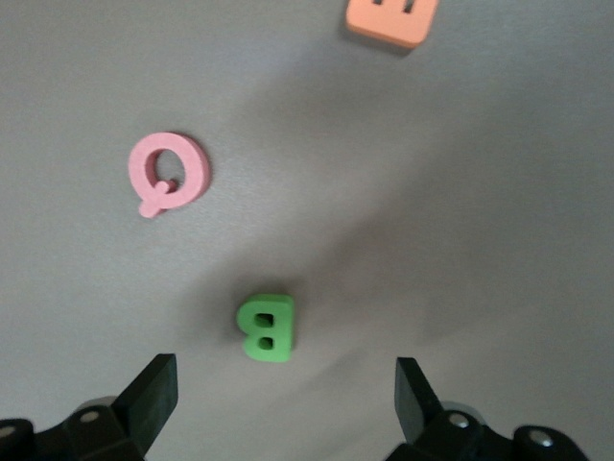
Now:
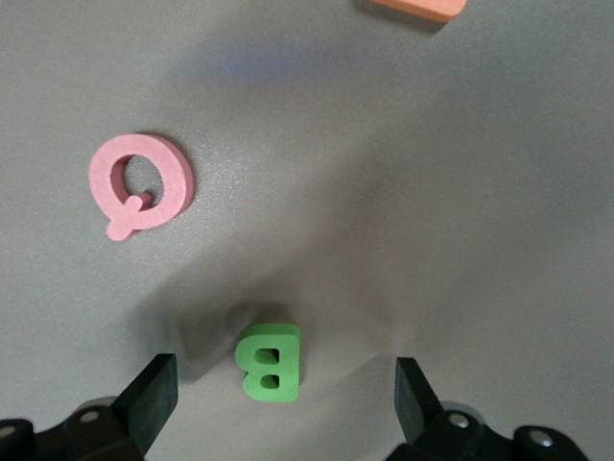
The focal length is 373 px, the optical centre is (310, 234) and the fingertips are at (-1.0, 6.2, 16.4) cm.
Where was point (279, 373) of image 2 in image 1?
[273, 336]
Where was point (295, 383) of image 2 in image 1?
[288, 346]
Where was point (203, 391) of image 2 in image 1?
[211, 350]
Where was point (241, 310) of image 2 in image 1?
[244, 281]
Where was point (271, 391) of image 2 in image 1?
[266, 352]
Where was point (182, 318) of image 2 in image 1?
[196, 286]
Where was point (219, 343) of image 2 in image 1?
[225, 308]
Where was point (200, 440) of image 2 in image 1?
[206, 395]
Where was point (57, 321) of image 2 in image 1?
[95, 284]
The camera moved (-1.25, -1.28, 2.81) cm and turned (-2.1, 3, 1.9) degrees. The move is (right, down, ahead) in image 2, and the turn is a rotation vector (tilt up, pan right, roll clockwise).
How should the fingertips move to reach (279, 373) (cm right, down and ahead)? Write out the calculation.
Same point in image 1: (273, 336)
Lens distortion: small
With the camera's turn undone = (273, 336) rotated by (2.1, -3, -1.9) degrees = (257, 324)
Shift in y = 324 - 373 = -49 px
Pixels from centre = 324 - 234 = 90 px
Depth = (focal length × move down - pixels from centre × move ahead) / shift = (373 × (-1.28) - 90 × 2.81) / (-49) = (-477.44 - 252.9) / (-49) = -730.34 / (-49) = 14.9 cm
Right of the camera = (x - centre x) × depth / focal length = (279 - 310) × 14.9 / 373 = -1.2 cm
Down from the camera = (y - centre y) × depth / focal length = (373 - 234) × 14.9 / 373 = 5.6 cm
Offset = (right, down, depth) - fingertips = (-1.2, 5.6, 14.9) - (-1.0, 6.2, 16.4) = (-0.2, -0.6, -1.5) cm
Between the fingers? yes
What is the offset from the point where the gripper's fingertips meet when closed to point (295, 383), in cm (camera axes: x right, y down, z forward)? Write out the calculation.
Same point in image 1: (288, 346)
Lens distortion: small
With the camera's turn undone = (288, 346) rotated by (2.1, -3, -1.9) degrees = (272, 333)
Shift in y = 333 - 383 = -50 px
Pixels from centre = 333 - 234 = 99 px
Depth = (focal length × move down - pixels from centre × move ahead) / shift = (373 × (-1.28) - 99 × 2.81) / (-50) = (-477.44 - 278.19) / (-50) = -755.63 / (-50) = 15.1 cm
Right of the camera = (x - centre x) × depth / focal length = (295 - 310) × 15.1 / 373 = -0.6 cm
Down from the camera = (y - centre y) × depth / focal length = (383 - 234) × 15.1 / 373 = 6.0 cm
Offset = (right, down, depth) - fingertips = (-0.6, 6.0, 15.1) - (-1.0, 6.2, 16.4) = (0.4, -0.2, -1.3) cm
Between the fingers? yes
